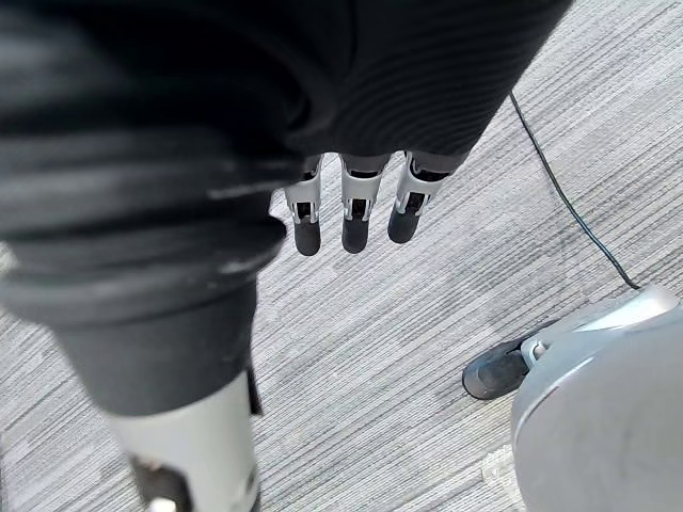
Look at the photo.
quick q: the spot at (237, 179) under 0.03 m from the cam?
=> no
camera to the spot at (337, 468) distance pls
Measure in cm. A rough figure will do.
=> 56 cm
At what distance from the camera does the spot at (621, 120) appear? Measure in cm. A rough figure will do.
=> 49 cm
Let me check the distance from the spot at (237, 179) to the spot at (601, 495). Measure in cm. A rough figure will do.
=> 25 cm
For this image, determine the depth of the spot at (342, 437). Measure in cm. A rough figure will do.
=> 56 cm
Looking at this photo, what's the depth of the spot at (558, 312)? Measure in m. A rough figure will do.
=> 0.48 m
